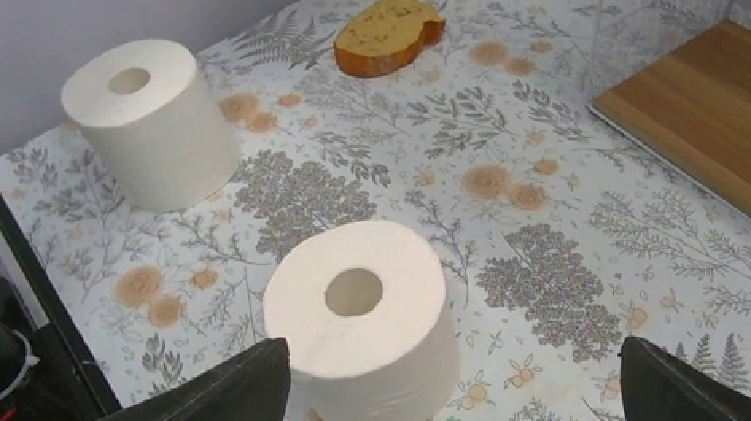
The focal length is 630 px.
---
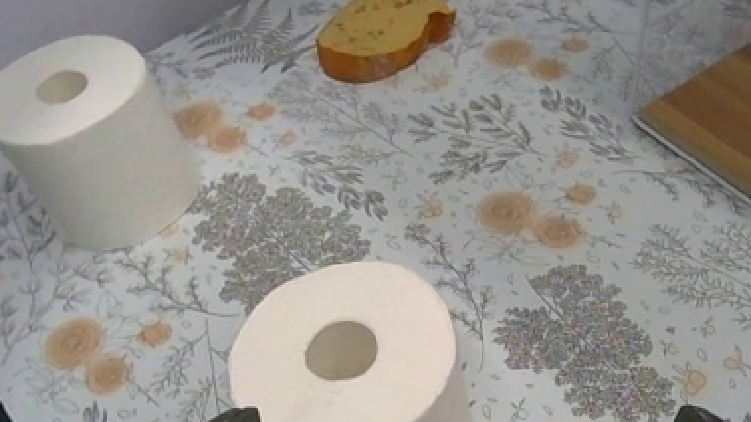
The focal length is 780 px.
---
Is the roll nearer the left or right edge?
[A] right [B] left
B
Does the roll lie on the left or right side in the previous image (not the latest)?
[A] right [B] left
B
